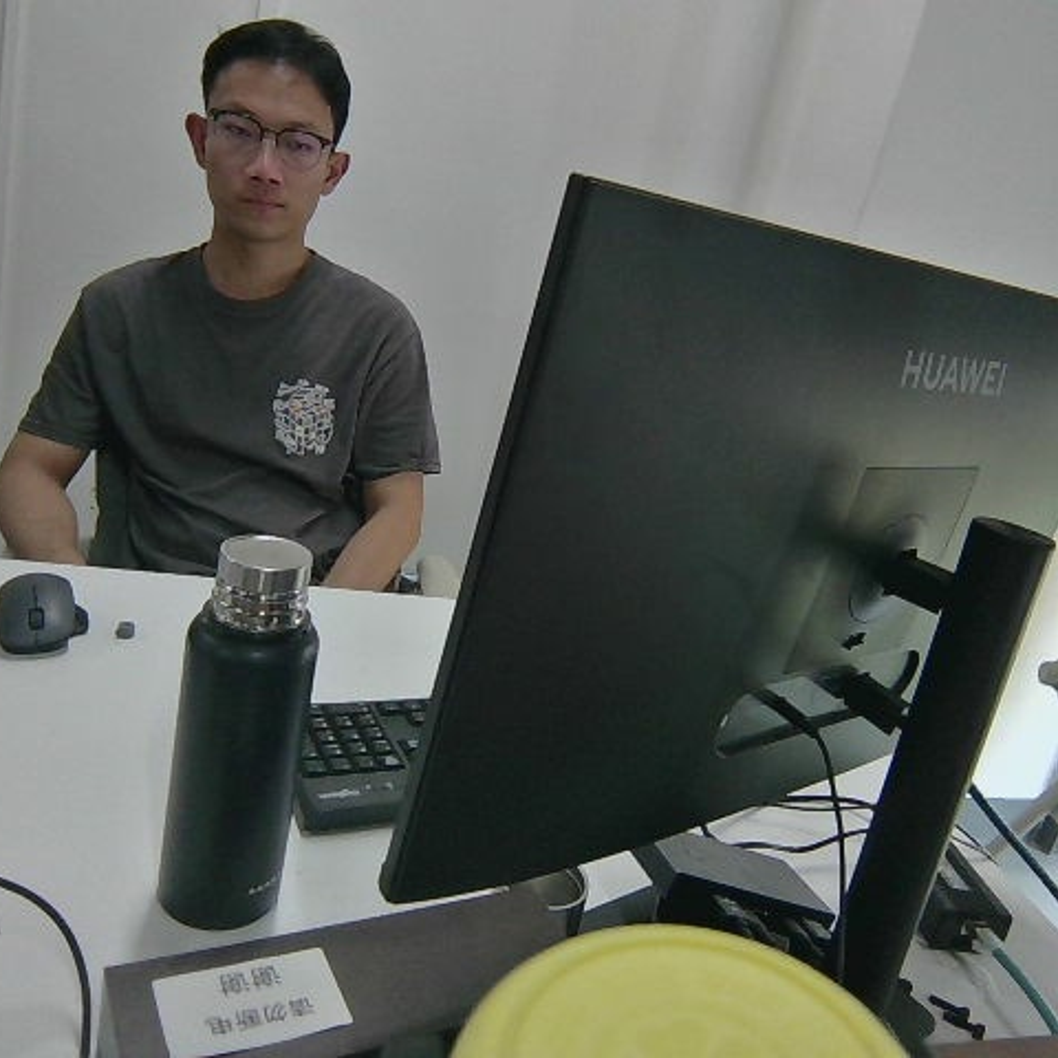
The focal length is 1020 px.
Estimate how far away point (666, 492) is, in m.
0.42
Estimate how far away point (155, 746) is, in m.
0.74
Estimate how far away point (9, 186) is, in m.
1.90
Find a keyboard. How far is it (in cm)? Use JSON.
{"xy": [358, 743], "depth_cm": 76.6}
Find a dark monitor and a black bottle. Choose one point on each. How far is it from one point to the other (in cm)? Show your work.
Dark monitor: pixel (754, 408), depth ~ 43.4 cm
Black bottle: pixel (250, 644), depth ~ 53.8 cm
Gap across the image ~ 27.2 cm
Depth gap = 53.8 - 43.4 = 10.4 cm
Distance = sqrt(gap across the image**2 + depth gap**2) = sqrt(27.2**2 + 10.4**2) = 29.1 cm
